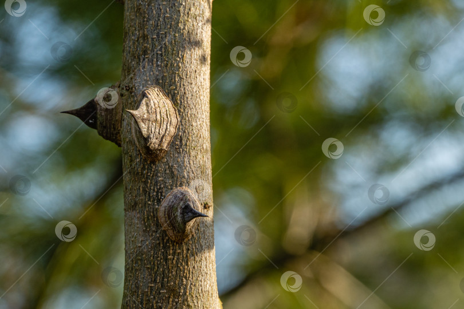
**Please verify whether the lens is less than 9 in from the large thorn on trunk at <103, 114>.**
no

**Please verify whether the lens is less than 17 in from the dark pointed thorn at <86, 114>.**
yes

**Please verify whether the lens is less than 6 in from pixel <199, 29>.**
no

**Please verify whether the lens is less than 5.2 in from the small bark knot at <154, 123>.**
no

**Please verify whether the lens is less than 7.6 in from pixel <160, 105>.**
no

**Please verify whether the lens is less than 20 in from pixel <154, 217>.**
yes

